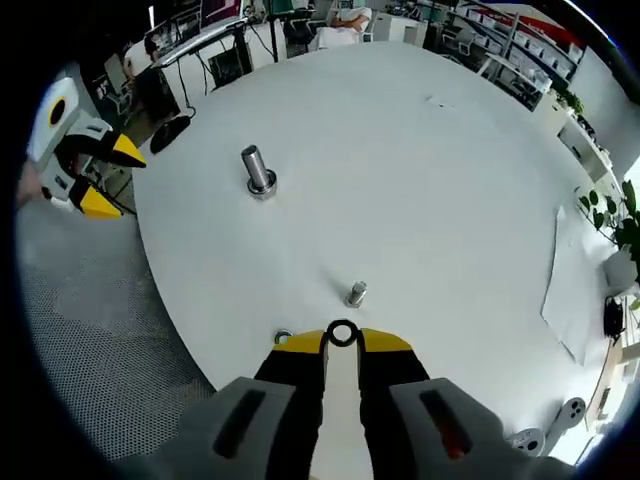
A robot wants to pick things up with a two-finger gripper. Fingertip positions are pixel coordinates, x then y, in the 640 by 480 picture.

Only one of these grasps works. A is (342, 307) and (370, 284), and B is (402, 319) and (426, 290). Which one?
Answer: A

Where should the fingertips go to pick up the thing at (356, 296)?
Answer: [[343, 307], [369, 283]]

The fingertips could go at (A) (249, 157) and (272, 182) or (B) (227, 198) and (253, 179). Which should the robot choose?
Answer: A

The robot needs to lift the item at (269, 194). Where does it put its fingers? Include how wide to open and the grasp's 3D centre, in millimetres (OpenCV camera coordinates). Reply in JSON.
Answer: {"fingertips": [[236, 183], [277, 160]], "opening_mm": 53, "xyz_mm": [-86, -73, 213]}

